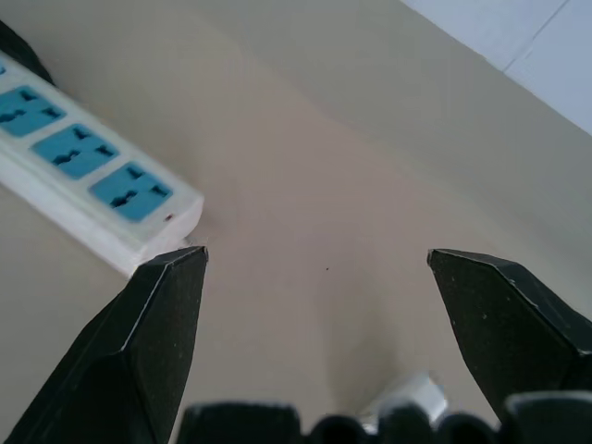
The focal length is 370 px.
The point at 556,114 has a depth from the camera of 588 millimetres.
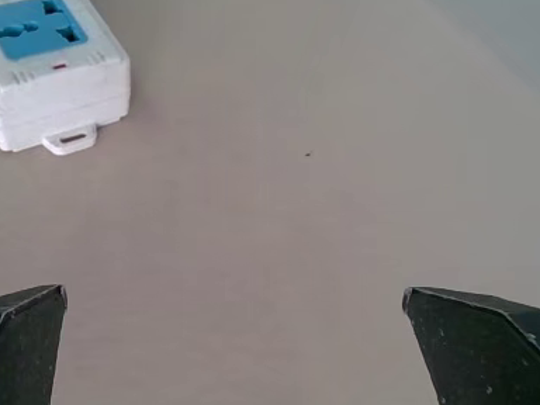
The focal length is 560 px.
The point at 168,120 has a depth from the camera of 262 millimetres.
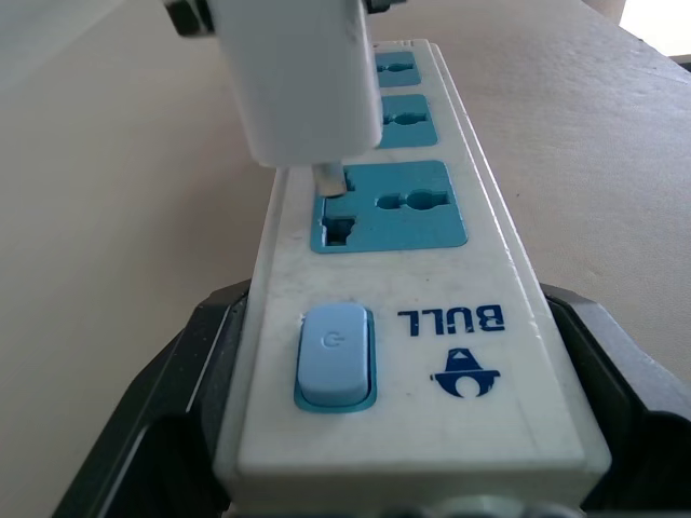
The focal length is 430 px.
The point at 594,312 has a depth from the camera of 75 millimetres.
